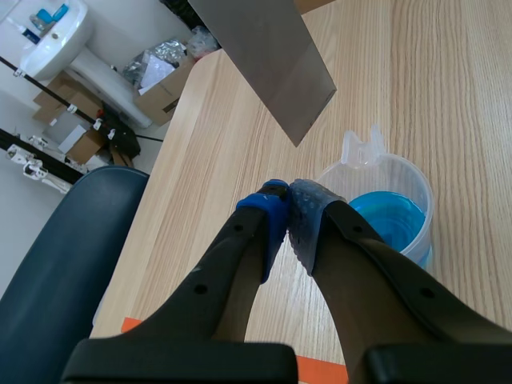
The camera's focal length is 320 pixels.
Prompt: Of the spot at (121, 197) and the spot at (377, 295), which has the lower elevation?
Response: spot at (121, 197)

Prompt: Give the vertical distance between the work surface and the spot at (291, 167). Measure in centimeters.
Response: 0.0

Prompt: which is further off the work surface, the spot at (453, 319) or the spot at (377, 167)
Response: spot at (453, 319)

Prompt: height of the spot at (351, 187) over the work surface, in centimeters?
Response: 5.8

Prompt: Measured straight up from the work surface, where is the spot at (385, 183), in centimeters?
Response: 5.2

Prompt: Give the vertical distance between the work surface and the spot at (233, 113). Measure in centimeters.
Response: 0.0

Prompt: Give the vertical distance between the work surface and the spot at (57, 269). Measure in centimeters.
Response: 3.7

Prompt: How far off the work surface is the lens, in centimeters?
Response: 29.2

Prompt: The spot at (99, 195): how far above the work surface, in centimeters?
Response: 4.4

